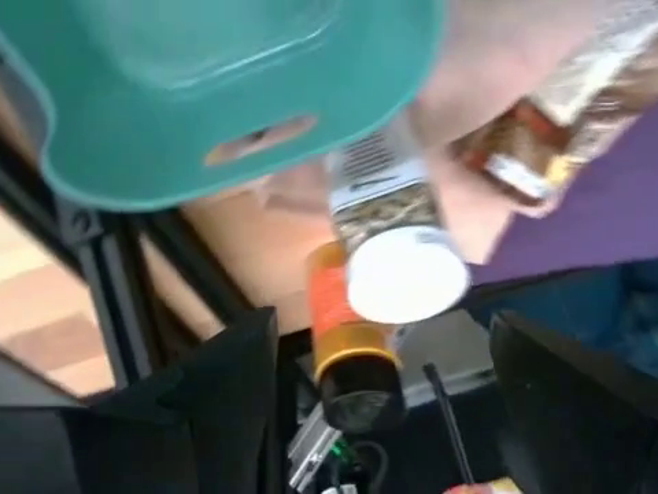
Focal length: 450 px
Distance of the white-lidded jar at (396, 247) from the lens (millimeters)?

Looks like 153 mm.

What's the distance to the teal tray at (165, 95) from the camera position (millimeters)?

206 mm from the camera.

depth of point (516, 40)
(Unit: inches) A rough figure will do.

7 in from the camera.

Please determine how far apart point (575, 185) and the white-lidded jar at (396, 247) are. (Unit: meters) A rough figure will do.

Roughly 0.19 m.

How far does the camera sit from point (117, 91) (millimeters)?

194 mm, roughly.

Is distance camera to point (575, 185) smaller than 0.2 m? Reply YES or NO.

NO

